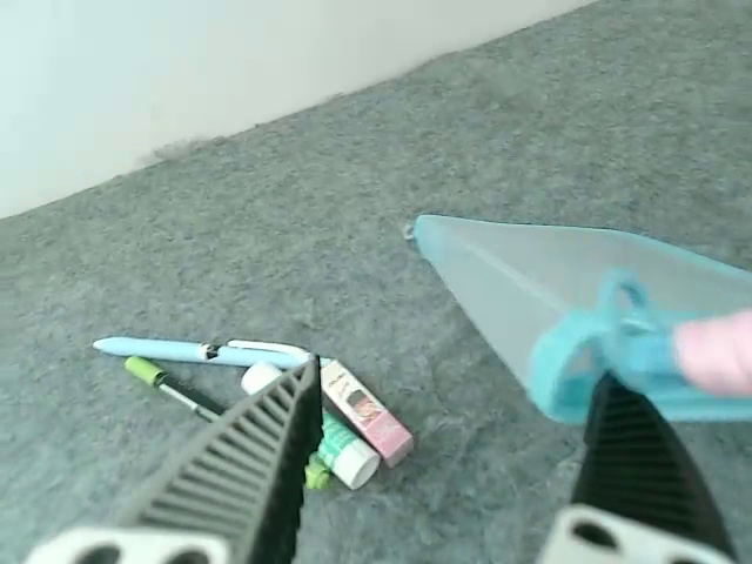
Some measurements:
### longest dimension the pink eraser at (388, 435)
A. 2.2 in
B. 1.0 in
A. 2.2 in

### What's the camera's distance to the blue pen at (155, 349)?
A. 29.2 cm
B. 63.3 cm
A. 29.2 cm

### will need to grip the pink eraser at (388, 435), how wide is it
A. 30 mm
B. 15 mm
B. 15 mm

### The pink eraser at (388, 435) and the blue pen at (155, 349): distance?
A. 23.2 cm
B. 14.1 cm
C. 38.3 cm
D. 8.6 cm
B. 14.1 cm

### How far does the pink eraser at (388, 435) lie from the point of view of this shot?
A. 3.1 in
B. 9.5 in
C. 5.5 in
B. 9.5 in

